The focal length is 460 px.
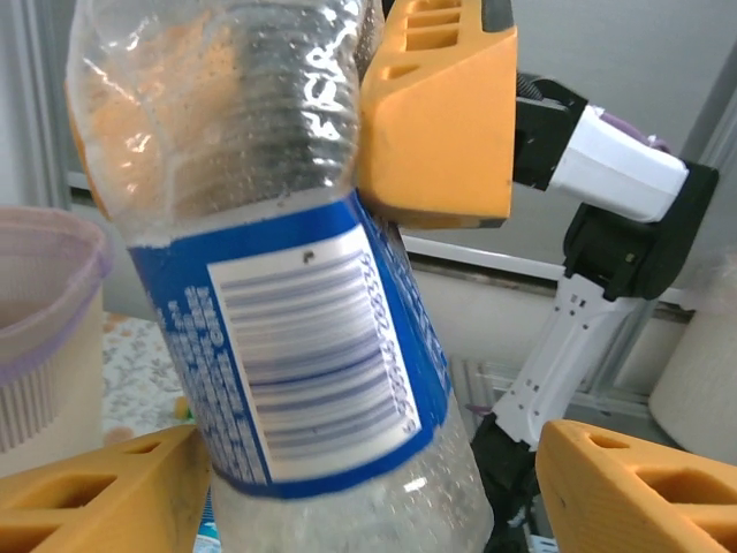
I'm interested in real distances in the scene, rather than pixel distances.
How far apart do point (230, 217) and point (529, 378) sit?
47.2cm

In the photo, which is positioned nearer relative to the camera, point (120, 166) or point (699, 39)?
point (120, 166)

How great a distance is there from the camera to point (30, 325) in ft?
0.987

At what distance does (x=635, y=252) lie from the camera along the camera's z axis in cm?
40.0

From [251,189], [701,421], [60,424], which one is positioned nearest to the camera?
[251,189]

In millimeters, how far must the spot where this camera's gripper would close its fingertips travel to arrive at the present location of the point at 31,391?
317

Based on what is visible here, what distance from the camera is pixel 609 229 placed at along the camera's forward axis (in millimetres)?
417

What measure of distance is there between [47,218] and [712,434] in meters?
0.949

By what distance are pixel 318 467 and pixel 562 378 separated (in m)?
0.443

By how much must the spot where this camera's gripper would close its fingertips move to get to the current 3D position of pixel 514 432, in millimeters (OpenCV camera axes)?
(162, 135, 399)

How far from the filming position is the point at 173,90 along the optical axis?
2.57 inches

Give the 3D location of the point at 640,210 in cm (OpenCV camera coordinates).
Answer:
(22.9, -5.5, 37.1)

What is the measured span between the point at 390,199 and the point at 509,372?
871mm

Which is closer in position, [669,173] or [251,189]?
[251,189]

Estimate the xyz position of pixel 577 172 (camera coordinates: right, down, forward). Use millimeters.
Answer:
(149, -73, 313)

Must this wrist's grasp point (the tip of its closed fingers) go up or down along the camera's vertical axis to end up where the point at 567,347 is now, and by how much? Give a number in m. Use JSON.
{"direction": "down", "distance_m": 0.035}

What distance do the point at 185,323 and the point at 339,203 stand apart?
2.9 cm

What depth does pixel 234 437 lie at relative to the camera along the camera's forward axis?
0.234ft

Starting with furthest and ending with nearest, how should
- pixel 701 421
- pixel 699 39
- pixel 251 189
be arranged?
pixel 701 421, pixel 699 39, pixel 251 189

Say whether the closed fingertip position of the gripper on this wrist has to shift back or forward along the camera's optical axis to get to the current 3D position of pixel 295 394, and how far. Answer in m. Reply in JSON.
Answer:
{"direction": "back", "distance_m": 0.025}

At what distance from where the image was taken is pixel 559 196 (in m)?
0.771

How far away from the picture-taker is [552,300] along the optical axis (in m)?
0.867

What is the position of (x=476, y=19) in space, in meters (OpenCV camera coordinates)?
(0.021, -0.049, 0.086)

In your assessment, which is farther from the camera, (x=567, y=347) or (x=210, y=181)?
(x=567, y=347)

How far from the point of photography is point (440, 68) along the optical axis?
0.232ft

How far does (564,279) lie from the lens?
448mm

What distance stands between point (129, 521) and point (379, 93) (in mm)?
74
